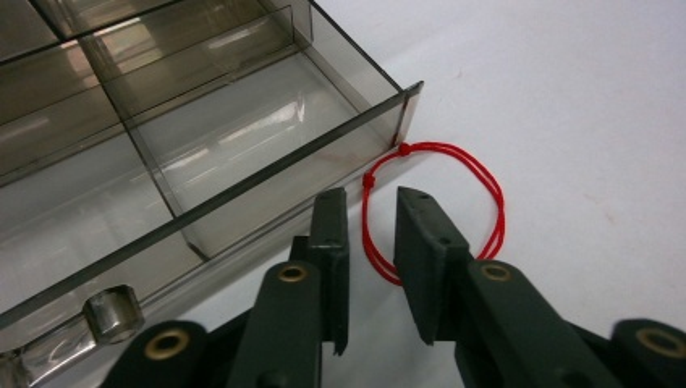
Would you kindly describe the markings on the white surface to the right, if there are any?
Mostly plain, with a few faint specks
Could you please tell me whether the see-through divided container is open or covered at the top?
It is open at the top.
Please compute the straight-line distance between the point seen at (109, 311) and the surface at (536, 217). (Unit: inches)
My estimate is 5.1 inches.
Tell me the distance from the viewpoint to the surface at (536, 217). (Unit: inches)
It's roughly 4.8 inches from the lens.
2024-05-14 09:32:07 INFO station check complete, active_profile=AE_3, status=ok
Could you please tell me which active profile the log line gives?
AE_3
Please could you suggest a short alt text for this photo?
Gripper near a red cord loop and clear tray
